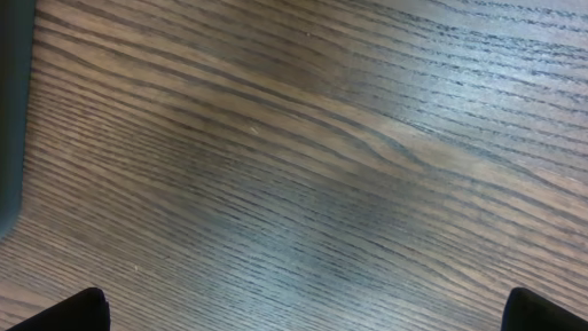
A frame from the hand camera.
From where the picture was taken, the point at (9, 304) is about 22.4 centimeters away.
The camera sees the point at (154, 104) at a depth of 17.7 centimeters.
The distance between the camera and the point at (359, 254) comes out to 17.9 centimeters.
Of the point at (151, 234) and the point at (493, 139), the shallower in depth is the point at (493, 139).
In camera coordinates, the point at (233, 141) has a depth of 17.5 centimeters.
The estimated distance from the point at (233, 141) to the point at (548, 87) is 13.5 centimeters.
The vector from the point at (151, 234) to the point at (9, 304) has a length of 11.4 centimeters.
